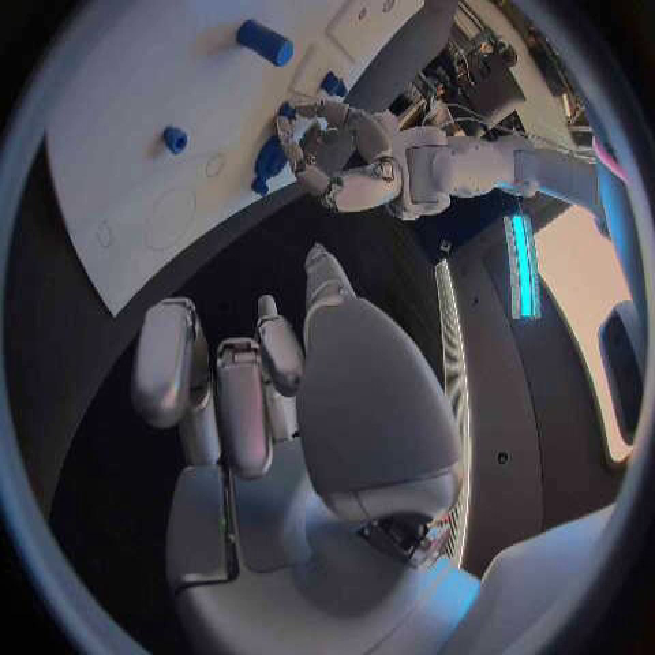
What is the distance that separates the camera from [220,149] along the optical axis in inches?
5.06

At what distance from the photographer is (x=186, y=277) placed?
23.9 centimetres

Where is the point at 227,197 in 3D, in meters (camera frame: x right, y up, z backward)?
(-0.121, 0.132, -0.194)

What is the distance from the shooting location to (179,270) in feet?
0.707

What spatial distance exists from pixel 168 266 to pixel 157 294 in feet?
0.114

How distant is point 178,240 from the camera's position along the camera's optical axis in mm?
163

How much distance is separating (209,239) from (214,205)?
0.308ft

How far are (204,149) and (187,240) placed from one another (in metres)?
0.099

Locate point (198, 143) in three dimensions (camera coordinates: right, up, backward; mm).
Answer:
(-102, 121, -102)

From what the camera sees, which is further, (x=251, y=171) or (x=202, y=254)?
(x=202, y=254)

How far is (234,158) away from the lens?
15.5 centimetres

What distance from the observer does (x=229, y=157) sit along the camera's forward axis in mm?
148

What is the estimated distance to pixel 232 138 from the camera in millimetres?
131

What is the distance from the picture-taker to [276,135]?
18.0cm

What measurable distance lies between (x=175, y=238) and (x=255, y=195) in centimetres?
14.5

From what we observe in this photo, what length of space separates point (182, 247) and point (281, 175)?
199 millimetres

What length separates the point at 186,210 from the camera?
0.146 metres

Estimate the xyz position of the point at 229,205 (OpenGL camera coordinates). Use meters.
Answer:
(-0.126, 0.133, -0.212)

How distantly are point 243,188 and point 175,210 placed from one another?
10.9 cm
